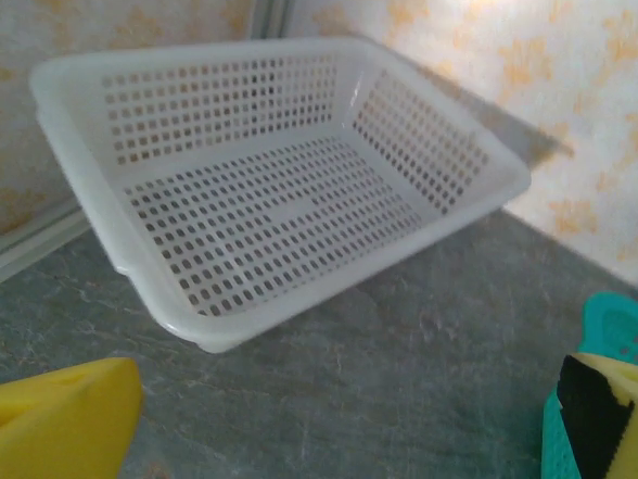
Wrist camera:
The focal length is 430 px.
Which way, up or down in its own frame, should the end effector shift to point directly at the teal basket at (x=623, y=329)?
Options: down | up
down
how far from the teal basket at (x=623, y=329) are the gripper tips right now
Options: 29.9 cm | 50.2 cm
29.9 cm
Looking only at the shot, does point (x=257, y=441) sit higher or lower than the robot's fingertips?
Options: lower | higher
lower
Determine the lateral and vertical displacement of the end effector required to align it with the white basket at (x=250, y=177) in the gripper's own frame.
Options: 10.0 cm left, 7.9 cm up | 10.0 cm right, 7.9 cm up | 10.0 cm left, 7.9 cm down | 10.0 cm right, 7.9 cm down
10.0 cm left, 7.9 cm down
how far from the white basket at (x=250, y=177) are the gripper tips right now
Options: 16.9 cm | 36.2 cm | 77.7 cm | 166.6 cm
36.2 cm
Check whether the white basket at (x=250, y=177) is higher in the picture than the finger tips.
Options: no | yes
yes
